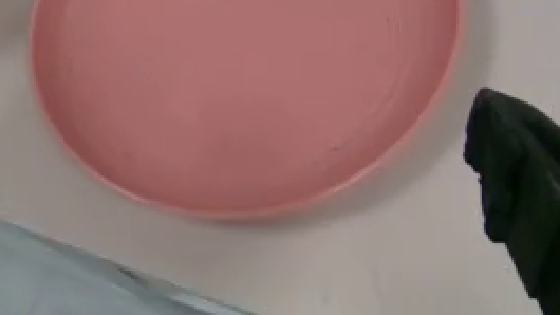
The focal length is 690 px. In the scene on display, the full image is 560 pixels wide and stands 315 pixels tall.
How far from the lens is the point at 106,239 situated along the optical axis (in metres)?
0.26

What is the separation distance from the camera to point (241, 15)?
0.29 metres

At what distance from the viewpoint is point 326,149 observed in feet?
0.87

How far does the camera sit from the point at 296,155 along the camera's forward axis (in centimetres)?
26.6

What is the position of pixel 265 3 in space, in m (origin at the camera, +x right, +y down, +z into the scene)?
(-0.007, -0.065, 0.291)

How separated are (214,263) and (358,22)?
111 mm

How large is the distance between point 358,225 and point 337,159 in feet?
0.08

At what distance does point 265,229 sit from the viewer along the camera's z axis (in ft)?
0.85

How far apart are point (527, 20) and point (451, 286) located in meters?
0.11

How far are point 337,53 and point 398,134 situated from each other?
4.8cm

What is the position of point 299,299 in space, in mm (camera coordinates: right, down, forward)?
(5, 49, 249)

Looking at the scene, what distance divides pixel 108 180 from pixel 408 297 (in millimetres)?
113

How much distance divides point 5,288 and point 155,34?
2.936 feet

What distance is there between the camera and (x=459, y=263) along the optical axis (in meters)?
0.25

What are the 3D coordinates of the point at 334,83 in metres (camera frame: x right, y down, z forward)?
(0.020, -0.029, 0.276)

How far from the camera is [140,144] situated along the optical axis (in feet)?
0.90

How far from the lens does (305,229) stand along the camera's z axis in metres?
0.26

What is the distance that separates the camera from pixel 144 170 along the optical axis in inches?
10.59
